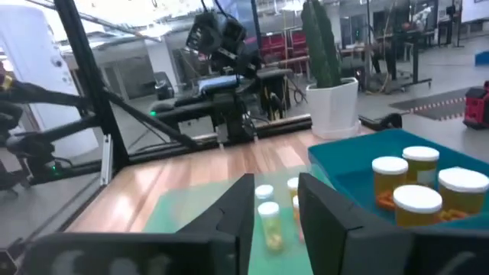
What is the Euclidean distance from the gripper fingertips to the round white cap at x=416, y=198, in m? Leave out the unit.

0.256

